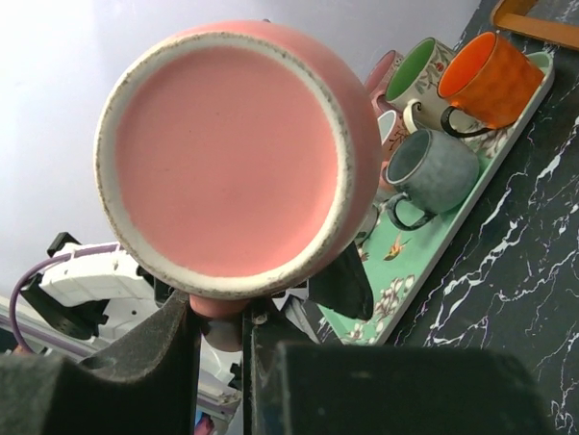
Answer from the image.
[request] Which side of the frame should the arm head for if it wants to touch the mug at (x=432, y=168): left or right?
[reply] right
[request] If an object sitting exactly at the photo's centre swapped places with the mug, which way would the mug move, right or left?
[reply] left
